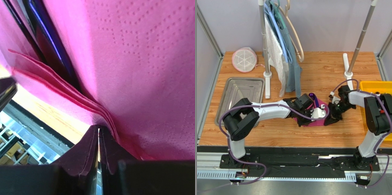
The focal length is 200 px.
If you want to line up with the napkin at [189, 81], is it a left or a right move?

right

What is the depth value of the napkin at [189, 81] in inches? No need to be exact.

3

How far from the tips of my gripper is the utensil at [49, 42] in inches? No need to be exact.

3

